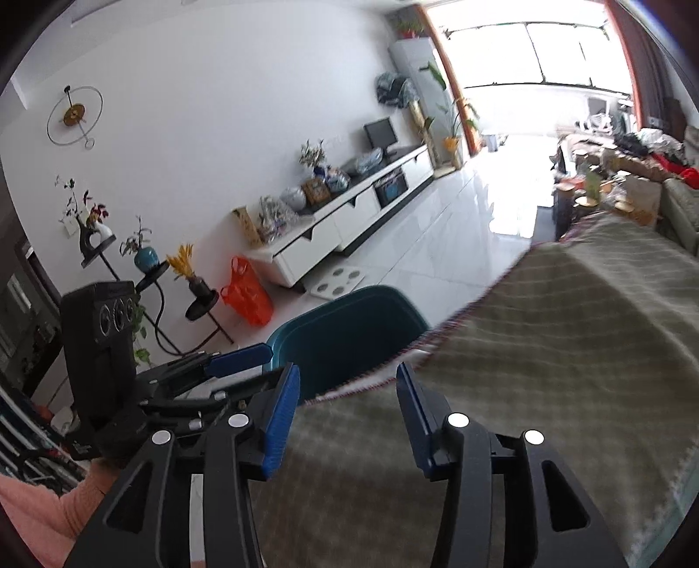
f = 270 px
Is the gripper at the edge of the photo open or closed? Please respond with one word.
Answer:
Open
Report the depth value at the spot at 390,458.
Answer:
0.13 meters
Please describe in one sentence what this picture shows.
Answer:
The picture shows a black gripper beside a cloth-covered surface in a bright living room, with a dark teal bin, an orange plastic bag, a plant stand and a long white cabinet along the wall.
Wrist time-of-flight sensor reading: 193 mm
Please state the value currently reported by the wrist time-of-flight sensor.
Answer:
193 mm
